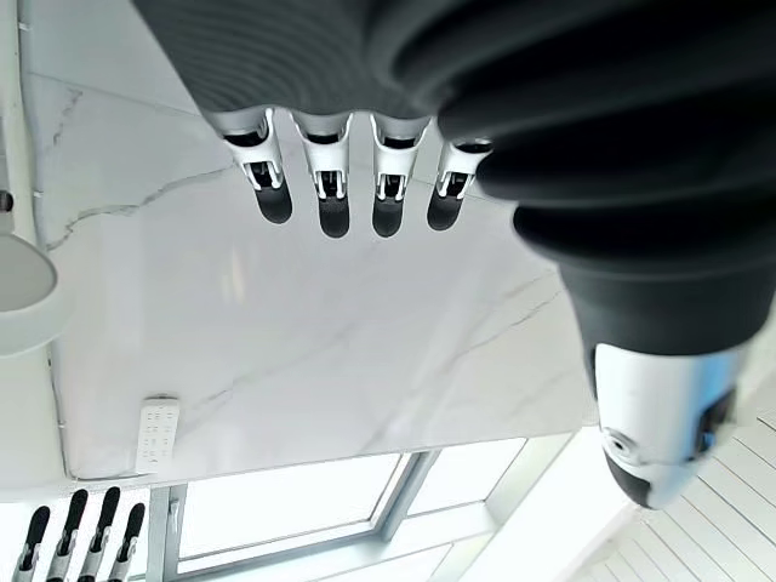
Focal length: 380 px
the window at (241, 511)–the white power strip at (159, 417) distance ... 705 millimeters
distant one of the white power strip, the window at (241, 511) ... The window
